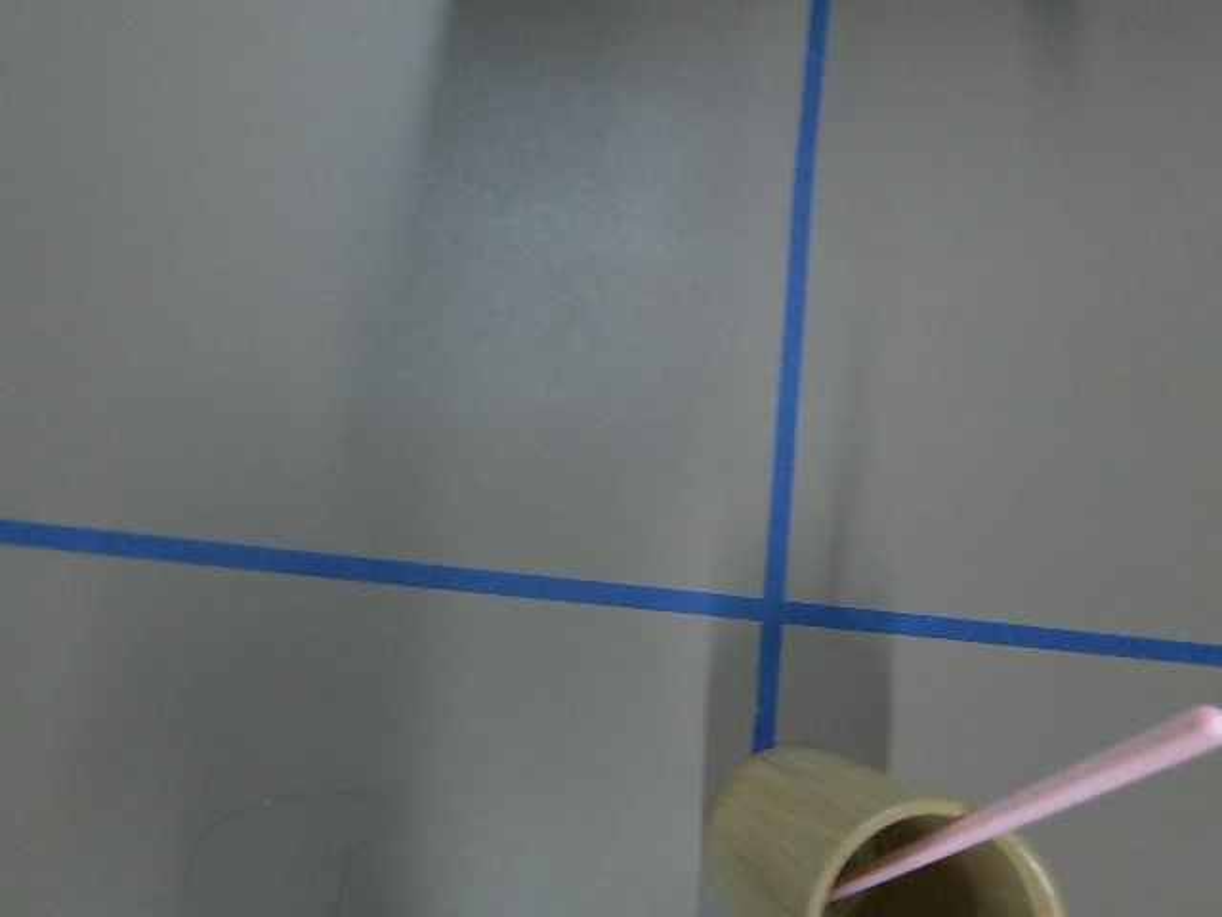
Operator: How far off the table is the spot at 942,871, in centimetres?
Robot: 8.4 cm
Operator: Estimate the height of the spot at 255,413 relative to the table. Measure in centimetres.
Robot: 0.0 cm
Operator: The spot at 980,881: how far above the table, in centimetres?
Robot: 11.0 cm
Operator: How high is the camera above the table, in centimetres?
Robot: 38.8 cm
